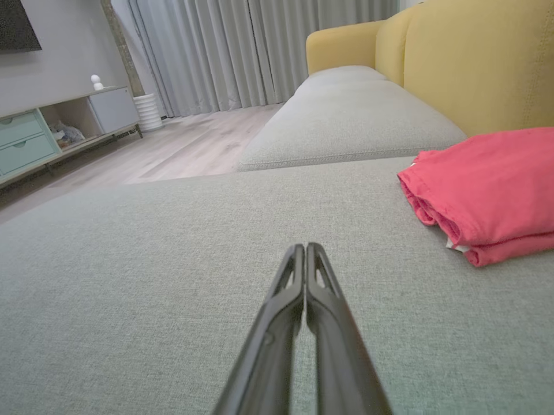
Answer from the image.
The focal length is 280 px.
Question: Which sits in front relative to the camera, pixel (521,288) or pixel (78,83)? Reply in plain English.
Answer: Closer: pixel (521,288)

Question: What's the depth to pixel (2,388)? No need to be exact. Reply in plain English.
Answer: That's 20 cm.

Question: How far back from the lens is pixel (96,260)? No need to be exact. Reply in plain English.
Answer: Pixel (96,260) sits about 31 cm away.

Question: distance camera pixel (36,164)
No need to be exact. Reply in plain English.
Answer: 200 cm, roughly.

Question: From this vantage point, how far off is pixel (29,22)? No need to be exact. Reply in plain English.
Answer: I'd estimate 229 cm.

